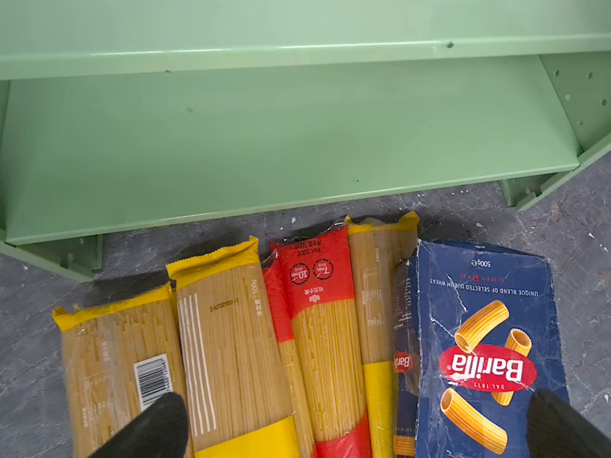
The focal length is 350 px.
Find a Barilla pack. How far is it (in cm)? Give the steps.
Pixel: (478, 326)
Edges: (398, 388), (566, 388)
Apparent size = 566 - 398 = 168 px
Actual size ≈ 14.3 cm
Distance = focal length · actual size / apparent size = 350 · 14.3 / 168 = 29.8 cm
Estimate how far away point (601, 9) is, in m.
0.184
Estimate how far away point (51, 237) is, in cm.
24.7
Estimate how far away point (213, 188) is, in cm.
27.5
